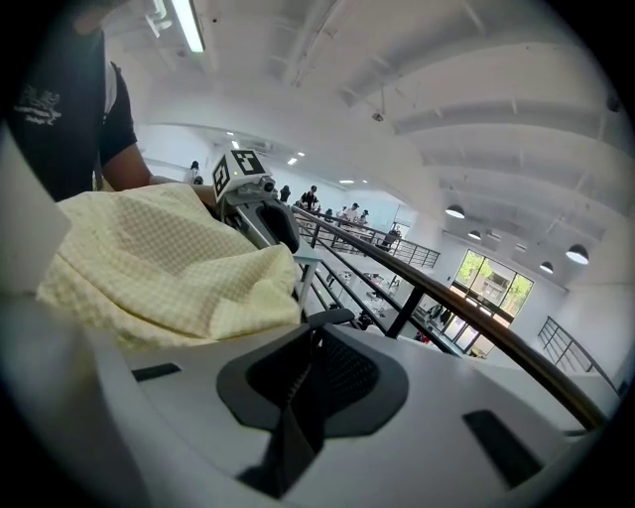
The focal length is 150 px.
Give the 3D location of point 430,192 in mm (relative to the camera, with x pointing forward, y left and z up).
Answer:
(4426, -4056, 2153)

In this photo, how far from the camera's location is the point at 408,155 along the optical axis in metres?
3.52

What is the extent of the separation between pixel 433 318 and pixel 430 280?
983.9 centimetres

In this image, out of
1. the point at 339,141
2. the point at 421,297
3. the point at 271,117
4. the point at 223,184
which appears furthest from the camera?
the point at 339,141

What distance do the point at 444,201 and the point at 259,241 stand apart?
23.998 feet

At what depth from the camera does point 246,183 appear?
0.705 feet

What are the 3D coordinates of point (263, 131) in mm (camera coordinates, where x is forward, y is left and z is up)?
(2407, 1084, 2428)

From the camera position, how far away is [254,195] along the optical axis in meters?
0.23

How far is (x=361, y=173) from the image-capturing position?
357.0 centimetres

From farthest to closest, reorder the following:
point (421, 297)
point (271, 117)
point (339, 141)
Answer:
point (339, 141)
point (271, 117)
point (421, 297)

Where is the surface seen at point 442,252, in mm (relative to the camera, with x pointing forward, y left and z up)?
(6358, -6378, 3)

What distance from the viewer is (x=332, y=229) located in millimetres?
1422

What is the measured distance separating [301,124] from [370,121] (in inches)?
67.90

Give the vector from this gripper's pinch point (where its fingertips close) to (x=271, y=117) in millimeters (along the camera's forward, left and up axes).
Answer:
(2196, 915, 2750)

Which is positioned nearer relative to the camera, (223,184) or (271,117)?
(223,184)

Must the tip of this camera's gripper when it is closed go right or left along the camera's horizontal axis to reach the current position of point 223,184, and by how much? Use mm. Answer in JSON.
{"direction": "left", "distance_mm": 138}

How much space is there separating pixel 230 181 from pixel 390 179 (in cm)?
466.9

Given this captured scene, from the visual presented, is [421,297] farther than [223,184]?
Yes

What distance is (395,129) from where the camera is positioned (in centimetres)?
296.7

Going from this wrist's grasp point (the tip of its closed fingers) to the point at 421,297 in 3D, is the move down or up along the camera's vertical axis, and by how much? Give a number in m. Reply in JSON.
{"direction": "down", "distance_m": 0.198}

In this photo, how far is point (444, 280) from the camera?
20.438ft

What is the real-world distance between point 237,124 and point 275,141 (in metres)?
0.84

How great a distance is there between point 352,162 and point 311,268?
3.18m

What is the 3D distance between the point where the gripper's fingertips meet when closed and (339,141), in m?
3.87

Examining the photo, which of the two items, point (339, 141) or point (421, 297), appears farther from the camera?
point (339, 141)

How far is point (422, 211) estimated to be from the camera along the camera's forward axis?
4.79m

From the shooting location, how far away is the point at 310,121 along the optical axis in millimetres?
2545
